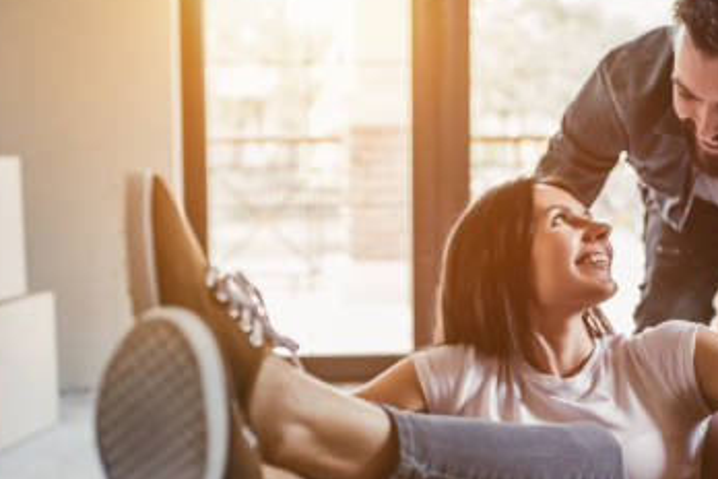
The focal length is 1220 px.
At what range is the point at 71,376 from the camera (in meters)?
3.79

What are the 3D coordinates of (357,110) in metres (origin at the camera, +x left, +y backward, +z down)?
(0.00, -3.82, -0.40)

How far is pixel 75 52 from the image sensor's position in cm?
375

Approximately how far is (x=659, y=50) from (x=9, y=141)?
7.66 feet

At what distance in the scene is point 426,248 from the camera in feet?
12.3

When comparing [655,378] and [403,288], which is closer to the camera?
[655,378]

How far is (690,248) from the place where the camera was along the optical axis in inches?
89.1

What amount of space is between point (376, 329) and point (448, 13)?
1.01m

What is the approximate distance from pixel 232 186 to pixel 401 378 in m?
2.37

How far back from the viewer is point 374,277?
3.89 m

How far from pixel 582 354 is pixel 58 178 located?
8.09 ft

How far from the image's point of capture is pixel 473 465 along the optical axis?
1.23m

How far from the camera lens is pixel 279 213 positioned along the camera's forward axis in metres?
3.98

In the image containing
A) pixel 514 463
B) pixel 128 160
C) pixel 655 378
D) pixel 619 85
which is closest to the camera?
pixel 514 463

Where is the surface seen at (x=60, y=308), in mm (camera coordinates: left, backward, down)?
(901, -3780, 212)

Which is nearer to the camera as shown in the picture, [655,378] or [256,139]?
[655,378]

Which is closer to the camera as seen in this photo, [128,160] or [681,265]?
[681,265]

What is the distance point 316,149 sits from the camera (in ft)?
12.7

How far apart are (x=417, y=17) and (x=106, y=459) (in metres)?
2.79

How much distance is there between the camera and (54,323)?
11.7 feet

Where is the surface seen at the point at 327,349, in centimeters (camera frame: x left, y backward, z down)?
(10, -391, 35)

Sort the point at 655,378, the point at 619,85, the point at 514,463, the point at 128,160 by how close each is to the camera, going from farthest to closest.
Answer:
the point at 128,160
the point at 619,85
the point at 655,378
the point at 514,463

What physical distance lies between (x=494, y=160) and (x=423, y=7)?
1.90 ft
